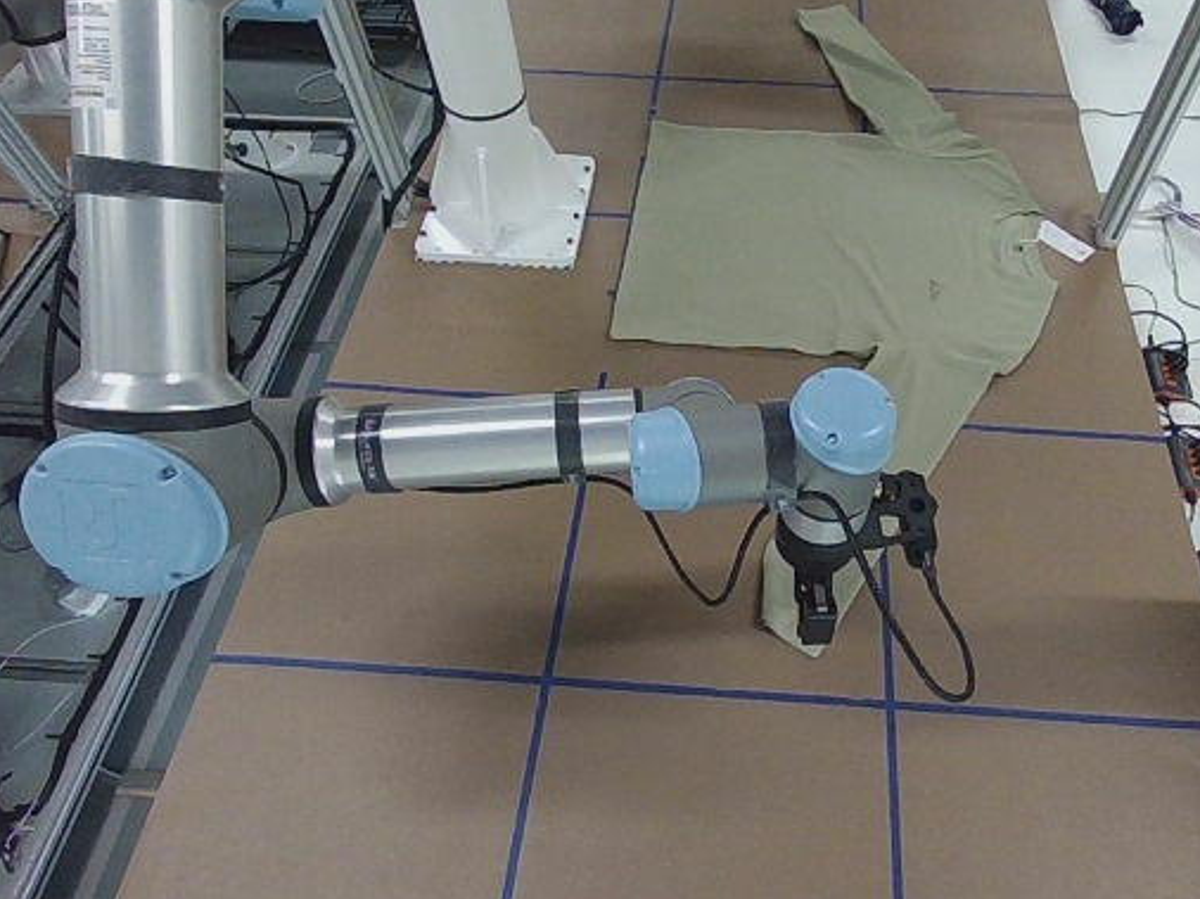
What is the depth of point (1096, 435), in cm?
122.4
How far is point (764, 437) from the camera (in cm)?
62.6
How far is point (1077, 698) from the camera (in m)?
1.01
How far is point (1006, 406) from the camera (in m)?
1.25
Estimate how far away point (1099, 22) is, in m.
2.01
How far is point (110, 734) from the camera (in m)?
1.73
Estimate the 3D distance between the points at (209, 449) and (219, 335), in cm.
8.1
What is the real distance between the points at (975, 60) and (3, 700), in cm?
231.8
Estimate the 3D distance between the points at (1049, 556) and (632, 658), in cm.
54.2
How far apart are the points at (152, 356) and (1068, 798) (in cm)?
94.9
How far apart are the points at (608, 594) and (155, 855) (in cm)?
54.0
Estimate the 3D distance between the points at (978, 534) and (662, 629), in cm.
42.4
